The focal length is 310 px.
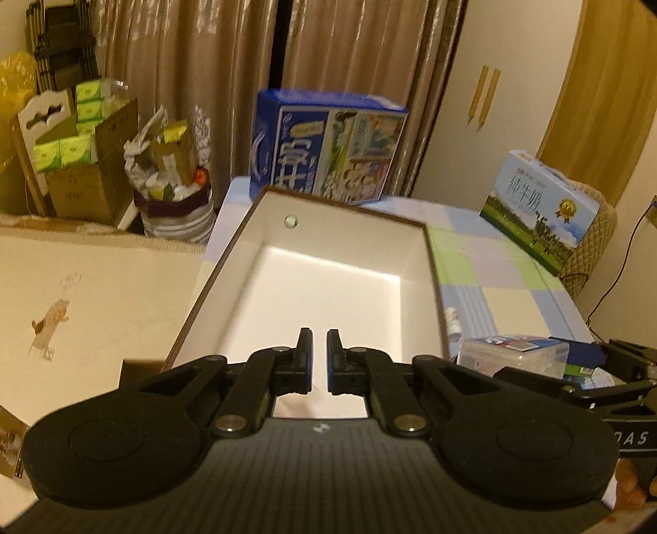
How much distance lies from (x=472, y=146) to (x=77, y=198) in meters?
1.437

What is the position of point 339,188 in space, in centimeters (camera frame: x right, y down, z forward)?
(3.5, -14.0, 58.7)

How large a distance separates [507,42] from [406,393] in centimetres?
117.0

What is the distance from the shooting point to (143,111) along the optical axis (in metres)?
1.271

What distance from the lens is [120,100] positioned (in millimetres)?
881

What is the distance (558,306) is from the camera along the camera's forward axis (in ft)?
1.701

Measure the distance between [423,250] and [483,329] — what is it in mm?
183

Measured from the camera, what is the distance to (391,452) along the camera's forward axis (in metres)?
0.051

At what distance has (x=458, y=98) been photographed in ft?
3.584

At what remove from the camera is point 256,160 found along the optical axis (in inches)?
20.59

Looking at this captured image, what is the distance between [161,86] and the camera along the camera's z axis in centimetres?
119.0

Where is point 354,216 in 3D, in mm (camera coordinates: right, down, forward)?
(48, -63, 435)

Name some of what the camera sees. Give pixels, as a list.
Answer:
- open box (435, 267)

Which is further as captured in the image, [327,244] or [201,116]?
[201,116]

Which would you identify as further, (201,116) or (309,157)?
(201,116)

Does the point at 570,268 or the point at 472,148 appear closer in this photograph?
the point at 570,268

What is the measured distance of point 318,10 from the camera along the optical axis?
1022 millimetres

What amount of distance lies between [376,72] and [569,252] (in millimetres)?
1180
